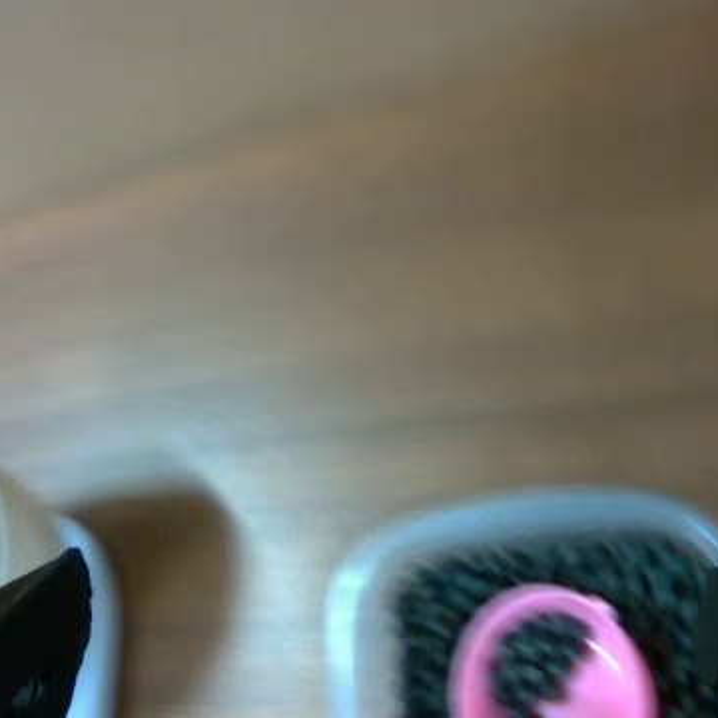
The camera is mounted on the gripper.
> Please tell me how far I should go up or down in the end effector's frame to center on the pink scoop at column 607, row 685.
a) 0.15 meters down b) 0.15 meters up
a
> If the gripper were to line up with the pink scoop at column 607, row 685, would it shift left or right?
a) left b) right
b
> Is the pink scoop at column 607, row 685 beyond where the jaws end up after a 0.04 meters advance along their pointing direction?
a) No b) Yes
b
